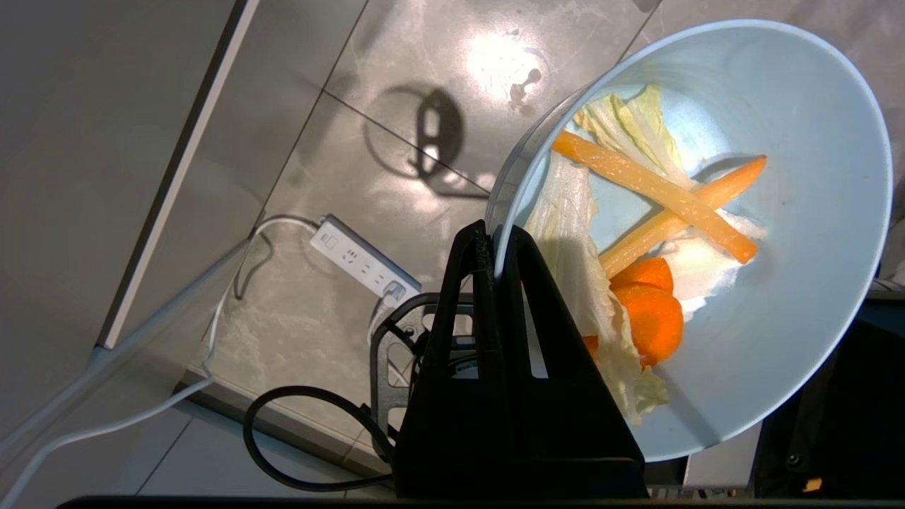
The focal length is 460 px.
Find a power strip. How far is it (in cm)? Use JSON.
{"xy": [337, 241], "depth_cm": 78.8}
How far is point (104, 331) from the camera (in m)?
0.381
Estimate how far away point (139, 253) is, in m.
0.357
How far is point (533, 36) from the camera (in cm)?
69.5
